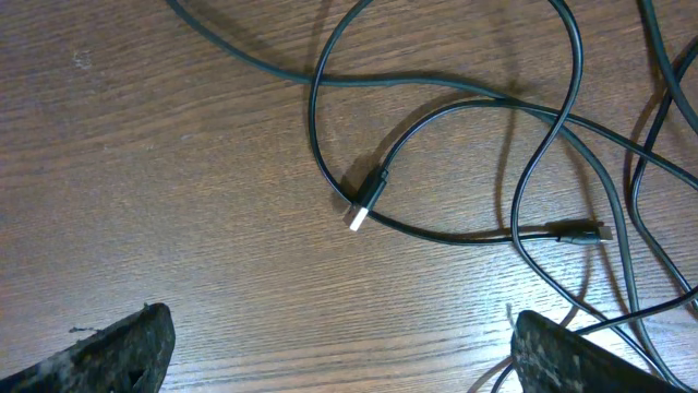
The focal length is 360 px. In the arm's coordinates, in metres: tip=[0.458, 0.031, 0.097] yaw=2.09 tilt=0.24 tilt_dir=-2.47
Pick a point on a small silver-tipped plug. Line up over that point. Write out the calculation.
Small silver-tipped plug: at (366, 205)
Going straight down, the gripper lands at: (353, 226)
Offset right in the picture ~ 0.007 m
Offset up in the picture ~ 0.012 m
Picture right, in the arm's axes = (cos(yaw), sin(yaw)) = (cos(2.09), sin(2.09)) = (-0.496, 0.868)
Picture up, in the arm's axes = (-sin(yaw), cos(yaw)) = (-0.868, -0.496)
Move = offset right * picture right + offset up * picture up = 0.007 * (-0.496, 0.868) + 0.012 * (-0.868, -0.496) = (-0.014, 0.000) m
Target = tip + move = (0.458, 0.031) + (-0.014, 0.000) = (0.444, 0.031) m
Distance to move = sqrt((-0.014)**2 + 0.000**2) = 0.014 m
Lined up before the move (within 0.02 m)? 0.014 < 0.02, so yes
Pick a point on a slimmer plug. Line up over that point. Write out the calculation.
Slimmer plug: at (580, 231)
Going straight down, the gripper lands at: (353, 226)
Offset right in the picture ~ 0.122 m
Offset up in the picture ~ -0.002 m
Picture right, in the arm's axes = (cos(yaw), sin(yaw)) = (cos(2.09), sin(2.09)) = (-0.496, 0.868)
Picture up, in the arm's axes = (-sin(yaw), cos(yaw)) = (-0.868, -0.496)
Move = offset right * picture right + offset up * picture up = 0.122 * (-0.496, 0.868) + (-0.002) * (-0.868, -0.496) = (-0.059, 0.107) m
Target = tip + move = (0.458, 0.031) + (-0.059, 0.107) = (0.399, 0.138) m
Distance to move = sqrt((-0.059)**2 + 0.107**2) = 0.122 m
Lined up before the move (within 0.02 m)? 0.122 >= 0.02, so no
